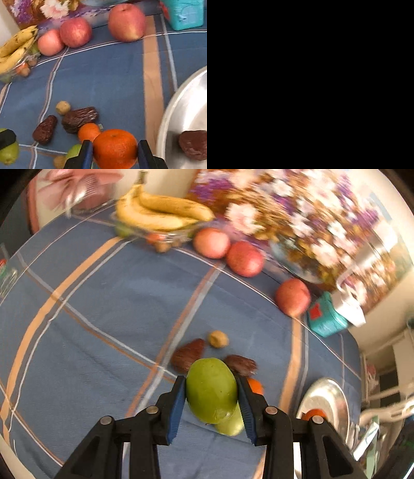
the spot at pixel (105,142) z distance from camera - 4 inches
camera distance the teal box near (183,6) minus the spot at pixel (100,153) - 5 inches
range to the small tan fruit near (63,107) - 10 inches
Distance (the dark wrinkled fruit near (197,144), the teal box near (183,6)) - 9 inches
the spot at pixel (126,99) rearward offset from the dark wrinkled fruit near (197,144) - 4 inches
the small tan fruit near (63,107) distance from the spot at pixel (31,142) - 4 inches
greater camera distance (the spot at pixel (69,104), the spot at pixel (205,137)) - the spot at pixel (69,104)
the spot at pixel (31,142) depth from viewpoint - 10 inches
